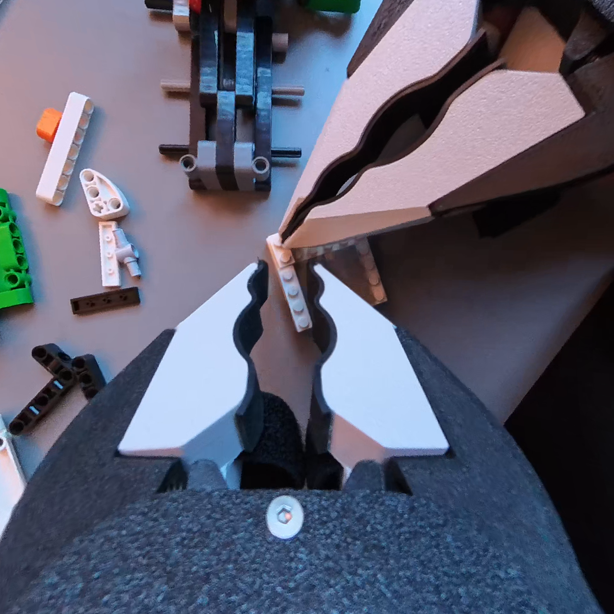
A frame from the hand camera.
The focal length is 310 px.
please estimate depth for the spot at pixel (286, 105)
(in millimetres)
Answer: It's about 160 millimetres away.
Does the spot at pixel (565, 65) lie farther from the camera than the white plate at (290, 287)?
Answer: no
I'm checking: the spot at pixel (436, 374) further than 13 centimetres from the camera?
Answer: no
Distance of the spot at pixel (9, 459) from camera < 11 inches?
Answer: yes
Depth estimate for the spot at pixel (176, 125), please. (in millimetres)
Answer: Approximately 153 millimetres.
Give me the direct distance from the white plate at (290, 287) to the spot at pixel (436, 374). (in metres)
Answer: About 0.085 metres, straight-line.
